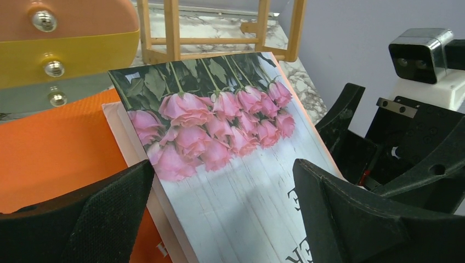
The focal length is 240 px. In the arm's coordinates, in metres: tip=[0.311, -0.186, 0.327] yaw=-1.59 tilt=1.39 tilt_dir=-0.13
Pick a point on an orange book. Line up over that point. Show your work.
Orange book: at (58, 141)
Spot straight below the gripper: (221, 165)
Gap right in the picture ≈ -0.092 m
Gap up in the picture ≈ 0.013 m
Picture right, in the arm's axes = (cos(yaw), sin(yaw)) = (cos(-1.59), sin(-1.59)) = (-0.019, -1.000)
Picture up, in the arm's axes = (-sin(yaw), cos(yaw)) = (1.000, -0.019)
Move = gap right × picture right + gap up × picture up = -0.092 × (-0.019, -1.000) + 0.013 × (1.000, -0.019) = (0.015, 0.092) m
Goal = tip + move = (0.311, -0.186) + (0.015, 0.092) = (0.326, -0.094) m
Length of the move = √(0.015² + 0.092²) = 0.093 m
Lined up already (within 0.02 m)? 0.093 ≥ 0.02, so no
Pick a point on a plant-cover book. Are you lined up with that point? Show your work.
Plant-cover book: at (225, 129)
Spot straight below the gripper: (221, 165)
Gap right in the picture ≈ 0.002 m
Gap up in the picture ≈ 0.027 m
Picture right, in the arm's axes = (cos(yaw), sin(yaw)) = (cos(-1.59), sin(-1.59)) = (-0.019, -1.000)
Picture up, in the arm's axes = (-sin(yaw), cos(yaw)) = (1.000, -0.019)
Move = gap right × picture right + gap up × picture up = 0.002 × (-0.019, -1.000) + 0.027 × (1.000, -0.019) = (0.027, -0.003) m
Goal = tip + move = (0.311, -0.186) + (0.027, -0.003) = (0.338, -0.189) m
Length of the move = √(0.027² + (-0.003)²) = 0.027 m
Lined up (within 0.02 m)? 0.027 ≥ 0.02, so no
